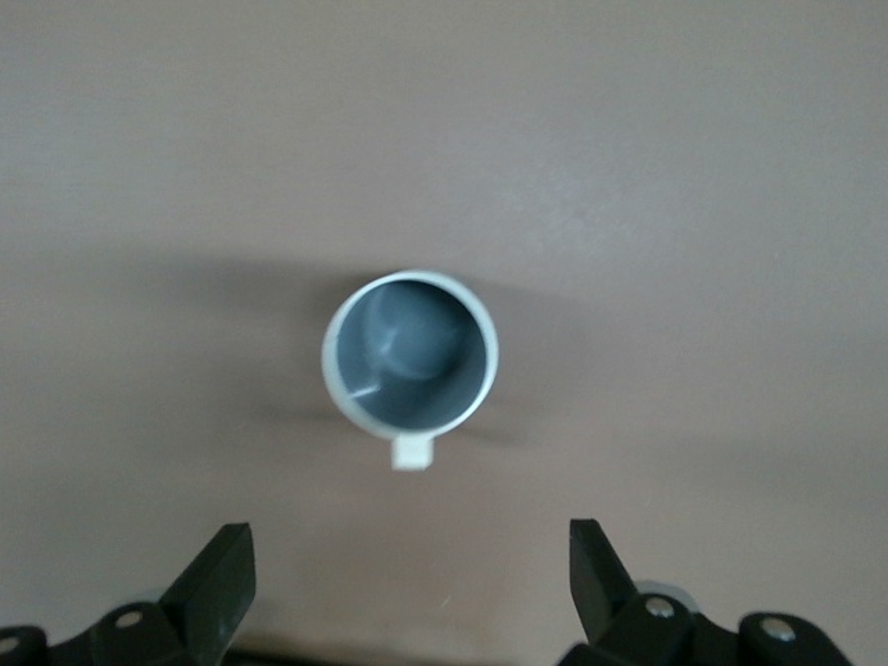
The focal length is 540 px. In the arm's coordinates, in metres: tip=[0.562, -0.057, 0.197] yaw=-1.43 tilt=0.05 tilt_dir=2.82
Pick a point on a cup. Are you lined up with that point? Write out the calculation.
Cup: pixel (411, 347)
Going straight down, the gripper lands at: (433, 383)
Offset right in the image ≈ -0.015 m
Offset up in the image ≈ 0.022 m
Image right, in the arm's axes = (cos(yaw), sin(yaw)) = (cos(-1.43), sin(-1.43)) = (0.140, -0.990)
Image up, in the arm's axes = (-sin(yaw), cos(yaw)) = (0.990, 0.140)
Move = offset right × image right + offset up × image up = -0.015 × (0.140, -0.990) + 0.022 × (0.990, 0.140) = (0.020, 0.018) m
New position = tip + move = (0.562, -0.057) + (0.020, 0.018) = (0.582, -0.039) m
Distance to move = √(0.020² + 0.018²) = 0.027 m
Lined up (within 0.02 m)? 0.027 ≥ 0.02, so no
